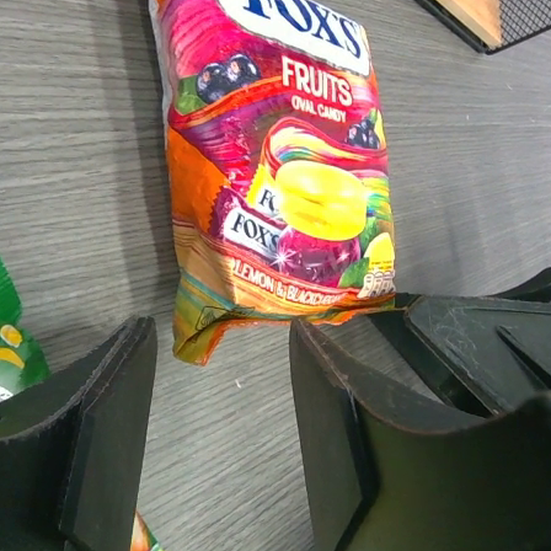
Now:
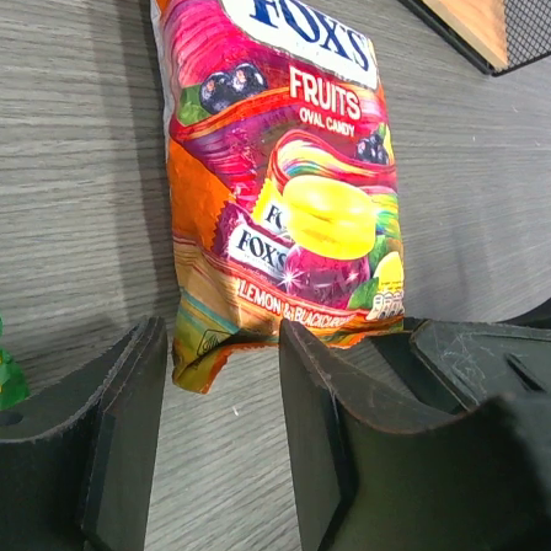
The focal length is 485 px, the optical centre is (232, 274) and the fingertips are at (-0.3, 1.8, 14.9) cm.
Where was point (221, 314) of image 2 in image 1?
[218, 291]
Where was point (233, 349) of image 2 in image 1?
[230, 325]
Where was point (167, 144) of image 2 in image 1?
[166, 132]
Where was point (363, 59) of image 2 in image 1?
[355, 46]
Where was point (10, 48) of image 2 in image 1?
[17, 47]
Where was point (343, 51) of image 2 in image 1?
[335, 39]
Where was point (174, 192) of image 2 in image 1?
[172, 178]
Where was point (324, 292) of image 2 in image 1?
[315, 271]
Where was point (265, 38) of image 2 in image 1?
[258, 29]
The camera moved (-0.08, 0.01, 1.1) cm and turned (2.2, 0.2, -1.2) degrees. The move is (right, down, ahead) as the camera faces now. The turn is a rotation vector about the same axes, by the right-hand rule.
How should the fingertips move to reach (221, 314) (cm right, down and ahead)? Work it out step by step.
In image 1: (218, 291)
Lens distortion: small
Corrected for the turn = (218, 291) rotated by (-2.2, -0.2, 1.2) degrees = (216, 309)
Disparity in x = 216 − 221 = -5 px, too small to triangulate
Depth by eye ≈ 14.3 cm
Right of the camera = (x − centre x) × depth ÷ focal length = (221 − 232) × 14.3 ÷ 485 = -0.3 cm
Down from the camera = (y − centre y) × depth ÷ focal length = (314 − 274) × 14.3 ÷ 485 = 1.2 cm
Offset = (right, down, depth) − fingertips = (-0.3, 1.2, 14.3) − (-0.3, 1.8, 14.9) = (0.0, -0.6, -0.6) cm
Between the fingers? yes
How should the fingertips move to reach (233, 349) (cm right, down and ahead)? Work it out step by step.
In image 1: (230, 325)
Lens distortion: small
Corrected for the turn = (230, 325) rotated by (-2.2, -0.2, 1.2) degrees = (227, 344)
Disparity in x = 227 − 233 = -6 px, too small to triangulate
Depth by eye ≈ 14.6 cm
Right of the camera = (x − centre x) × depth ÷ focal length = (233 − 232) × 14.6 ÷ 485 = 0.0 cm
Down from the camera = (y − centre y) × depth ÷ focal length = (349 − 274) × 14.6 ÷ 485 = 2.3 cm
Offset = (right, down, depth) − fingertips = (0.0, 2.3, 14.6) − (-0.3, 1.8, 14.9) = (0.3, 0.5, -0.3) cm
Between the fingers? yes
